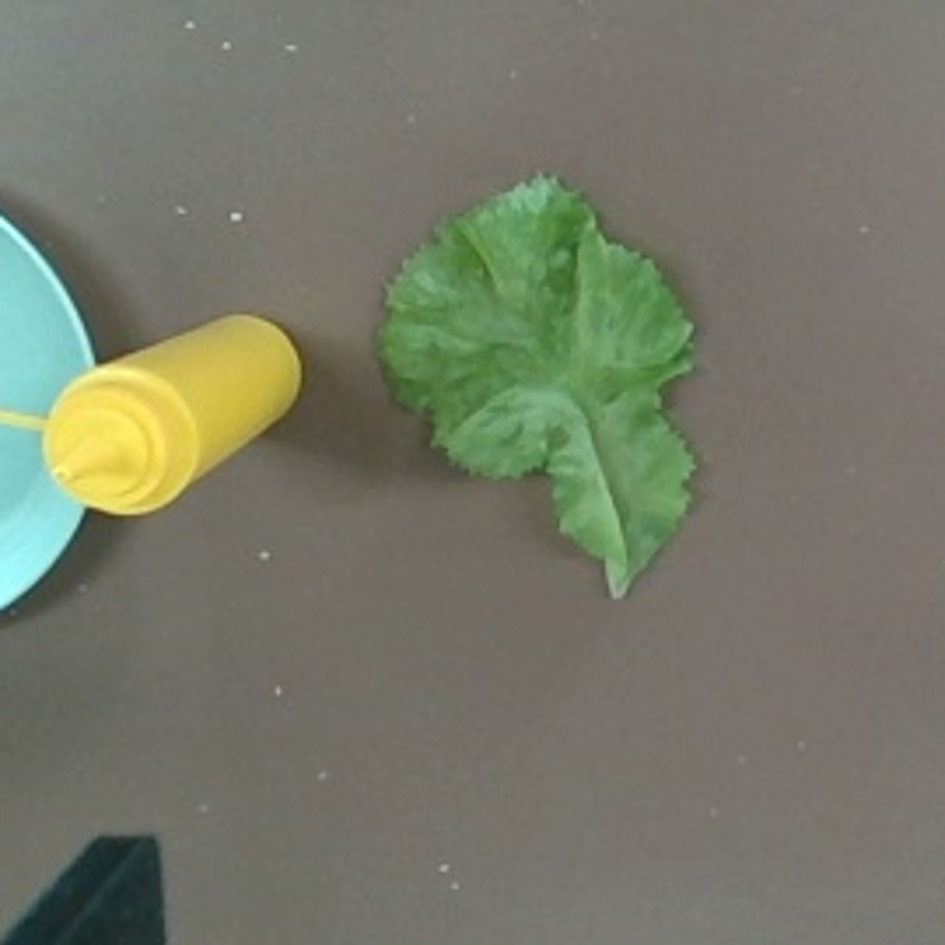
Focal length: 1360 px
> Before I pick it up, is the lettuce leaf located at (533, 341) wider than 0.3 m? Yes or no?
no
> need distance the lettuce leaf located at (533, 341) to the yellow squeeze bottle located at (145, 421)
0.175 m
> Which is the more distant of the lettuce leaf located at (533, 341) and the yellow squeeze bottle located at (145, 421)?
the lettuce leaf
